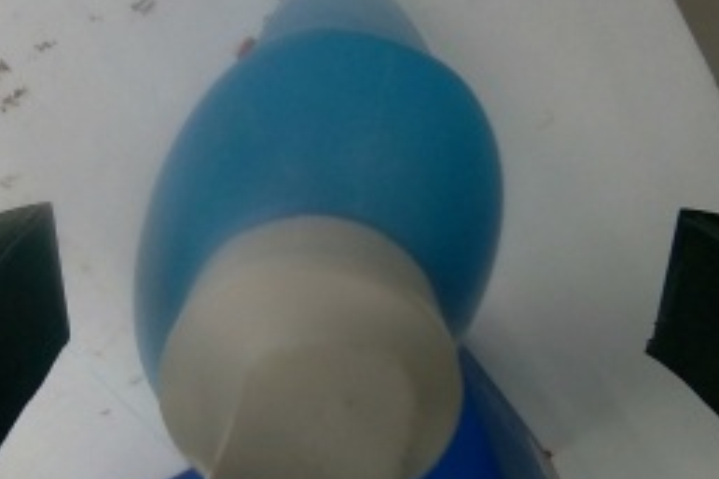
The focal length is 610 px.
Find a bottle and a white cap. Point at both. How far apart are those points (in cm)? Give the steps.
Bottle: at (320, 242), depth: about 6.5 cm
White cap: at (311, 387), depth: about 5.5 cm
Gap across the image: about 1.2 cm
Depth gap = 6.5 - 5.5 = 1.0 cm
Straight-line distance = sqrt(gap across the image^2 + depth gap^2) = sqrt(1.2^2 + 1.0^2) = 1.6 cm
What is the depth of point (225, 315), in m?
0.060
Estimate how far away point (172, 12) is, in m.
0.233
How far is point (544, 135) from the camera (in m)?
0.244
